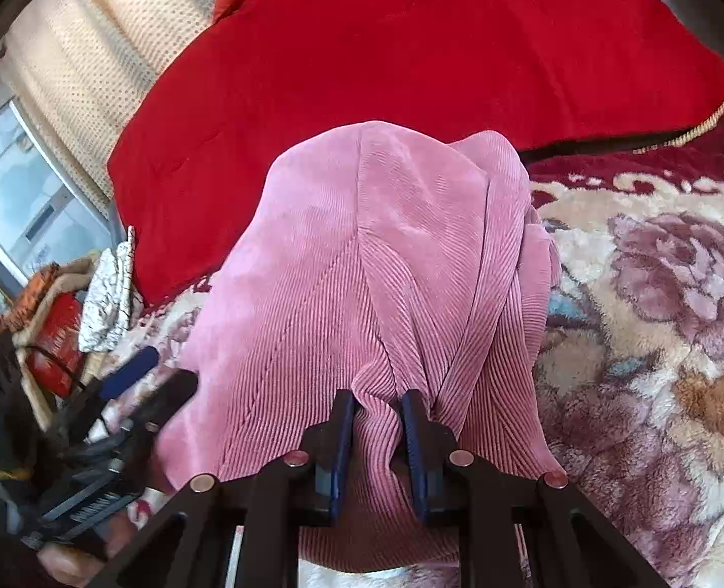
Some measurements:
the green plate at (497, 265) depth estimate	No green plate in view
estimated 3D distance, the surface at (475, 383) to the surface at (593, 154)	296 millimetres
